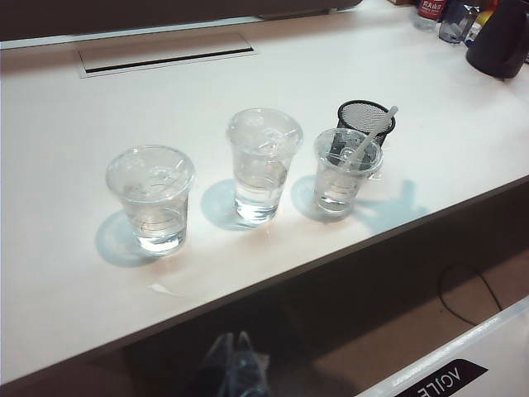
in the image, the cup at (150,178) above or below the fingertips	Above.
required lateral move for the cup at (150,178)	Left.
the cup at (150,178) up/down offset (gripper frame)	Down by 0.106 metres.
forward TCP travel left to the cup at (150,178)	0.319 metres.
